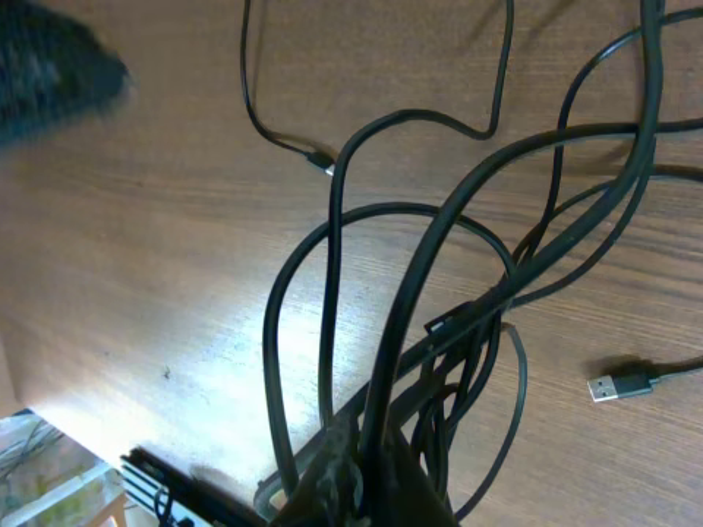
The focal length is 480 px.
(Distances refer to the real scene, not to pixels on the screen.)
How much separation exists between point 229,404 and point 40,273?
36.0 centimetres

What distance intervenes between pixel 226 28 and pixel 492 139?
222mm

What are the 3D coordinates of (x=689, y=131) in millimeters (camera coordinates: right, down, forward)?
(155, -61, 209)

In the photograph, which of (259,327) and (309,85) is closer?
(309,85)

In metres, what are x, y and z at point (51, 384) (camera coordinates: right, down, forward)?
(-0.438, 0.177, 0.710)

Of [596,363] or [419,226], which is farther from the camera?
[419,226]

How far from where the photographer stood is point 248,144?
1.213ft

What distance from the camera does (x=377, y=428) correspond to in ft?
0.258

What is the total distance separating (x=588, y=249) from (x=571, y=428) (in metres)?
0.109

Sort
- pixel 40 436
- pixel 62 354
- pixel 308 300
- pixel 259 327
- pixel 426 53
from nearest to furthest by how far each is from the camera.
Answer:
1. pixel 426 53
2. pixel 308 300
3. pixel 259 327
4. pixel 62 354
5. pixel 40 436

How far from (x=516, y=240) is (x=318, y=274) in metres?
0.151

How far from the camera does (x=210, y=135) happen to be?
0.391 meters

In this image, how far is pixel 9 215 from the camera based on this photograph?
2.139 feet

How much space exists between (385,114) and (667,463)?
0.837ft

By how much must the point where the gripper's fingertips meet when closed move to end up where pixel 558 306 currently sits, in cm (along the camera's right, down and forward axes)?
(11.3, -1.0, 16.8)

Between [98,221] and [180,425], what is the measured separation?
239 millimetres

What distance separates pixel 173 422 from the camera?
21.07 inches

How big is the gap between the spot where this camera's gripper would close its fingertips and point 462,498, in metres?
0.283

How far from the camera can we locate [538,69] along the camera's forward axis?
0.240 meters

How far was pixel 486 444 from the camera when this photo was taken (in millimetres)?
311

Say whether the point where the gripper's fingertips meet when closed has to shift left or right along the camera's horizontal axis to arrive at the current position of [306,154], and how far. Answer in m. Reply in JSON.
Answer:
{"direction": "left", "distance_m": 0.035}

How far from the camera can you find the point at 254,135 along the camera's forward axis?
364 mm

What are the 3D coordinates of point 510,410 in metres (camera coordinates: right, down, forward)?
(0.100, 0.093, 0.295)

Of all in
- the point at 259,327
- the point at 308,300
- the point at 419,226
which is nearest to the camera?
the point at 419,226

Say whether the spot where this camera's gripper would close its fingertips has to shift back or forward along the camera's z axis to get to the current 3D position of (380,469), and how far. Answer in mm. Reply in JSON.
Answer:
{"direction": "back", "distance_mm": 25}

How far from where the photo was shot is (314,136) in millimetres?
332

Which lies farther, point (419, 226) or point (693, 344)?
point (419, 226)
